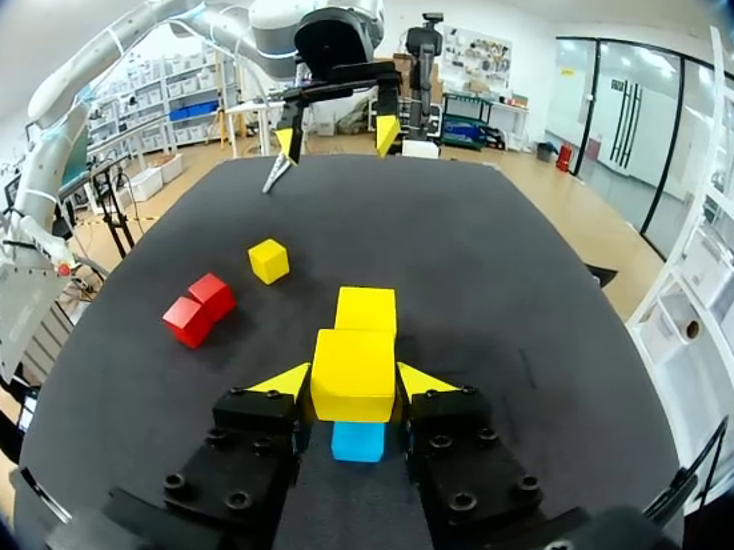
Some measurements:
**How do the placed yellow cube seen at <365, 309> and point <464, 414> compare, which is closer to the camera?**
point <464, 414>

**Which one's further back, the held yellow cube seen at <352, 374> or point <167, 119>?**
point <167, 119>

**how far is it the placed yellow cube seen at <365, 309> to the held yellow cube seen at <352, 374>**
5.0 centimetres

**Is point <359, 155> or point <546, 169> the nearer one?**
point <359, 155>

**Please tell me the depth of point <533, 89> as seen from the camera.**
332.7 centimetres

